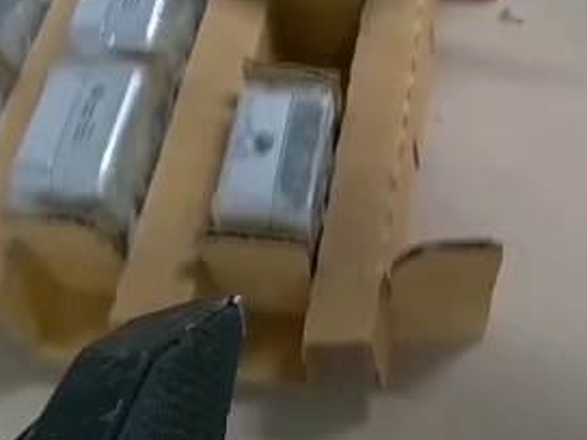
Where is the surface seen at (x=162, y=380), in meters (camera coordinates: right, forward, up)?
(-0.011, 0.077, -0.014)

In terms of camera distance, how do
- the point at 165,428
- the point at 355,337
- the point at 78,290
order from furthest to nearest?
the point at 78,290
the point at 355,337
the point at 165,428

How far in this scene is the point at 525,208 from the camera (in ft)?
0.765

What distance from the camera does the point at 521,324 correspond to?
0.212 meters

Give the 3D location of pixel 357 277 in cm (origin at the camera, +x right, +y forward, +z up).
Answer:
(1.5, 18.9, -1.3)

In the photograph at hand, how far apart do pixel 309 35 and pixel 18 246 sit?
0.338ft

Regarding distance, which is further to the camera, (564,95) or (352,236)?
(564,95)

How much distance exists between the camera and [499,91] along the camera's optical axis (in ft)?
0.844

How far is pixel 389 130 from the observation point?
0.206 metres

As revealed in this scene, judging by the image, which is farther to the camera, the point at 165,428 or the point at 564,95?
the point at 564,95

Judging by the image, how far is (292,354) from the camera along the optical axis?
0.698ft

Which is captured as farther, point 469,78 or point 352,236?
point 469,78

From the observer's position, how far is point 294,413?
0.207 m

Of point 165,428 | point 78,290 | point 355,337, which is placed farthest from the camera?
point 78,290

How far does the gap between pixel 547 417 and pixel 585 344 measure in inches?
0.91

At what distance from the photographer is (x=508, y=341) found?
0.689 feet

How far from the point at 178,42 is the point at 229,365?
14.5cm

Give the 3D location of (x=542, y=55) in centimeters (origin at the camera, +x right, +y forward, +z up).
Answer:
(7.9, 26.5, 5.2)

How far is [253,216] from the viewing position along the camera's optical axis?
19.2 cm

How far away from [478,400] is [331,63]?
114 millimetres

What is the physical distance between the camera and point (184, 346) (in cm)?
8.4

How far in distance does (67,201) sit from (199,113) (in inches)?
1.50

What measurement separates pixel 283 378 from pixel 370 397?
22 millimetres
